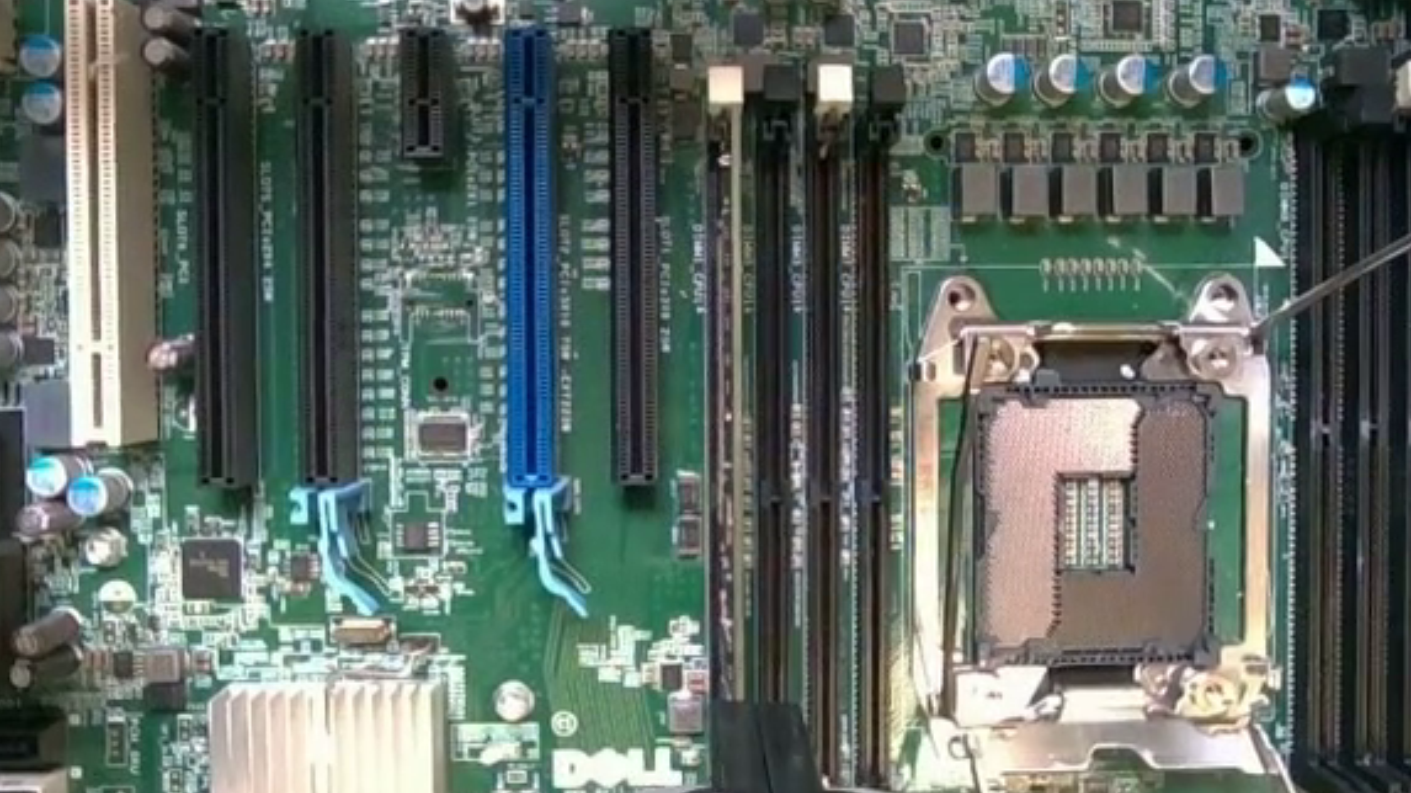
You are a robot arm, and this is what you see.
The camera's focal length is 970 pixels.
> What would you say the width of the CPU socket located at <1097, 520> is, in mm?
77 mm
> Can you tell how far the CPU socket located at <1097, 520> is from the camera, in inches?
8.0 in
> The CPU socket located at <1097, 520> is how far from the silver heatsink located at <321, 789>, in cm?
16.8 cm
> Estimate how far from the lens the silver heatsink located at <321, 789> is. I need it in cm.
19.2 cm
